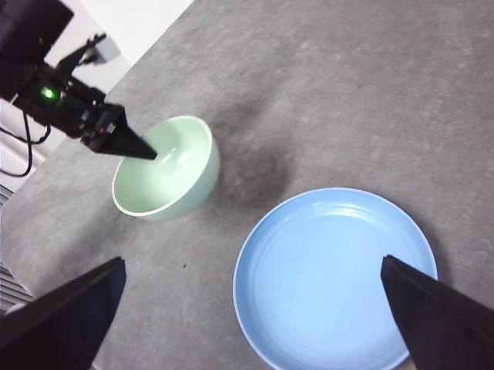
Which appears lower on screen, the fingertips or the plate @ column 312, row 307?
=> the plate @ column 312, row 307
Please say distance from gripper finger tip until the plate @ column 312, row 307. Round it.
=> 25 cm
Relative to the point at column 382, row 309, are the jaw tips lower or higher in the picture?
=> higher
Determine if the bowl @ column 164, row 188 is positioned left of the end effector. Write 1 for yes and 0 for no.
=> 1
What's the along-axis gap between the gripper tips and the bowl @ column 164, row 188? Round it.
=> 31 cm
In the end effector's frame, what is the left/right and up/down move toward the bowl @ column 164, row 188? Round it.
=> 11 cm left / 9 cm down
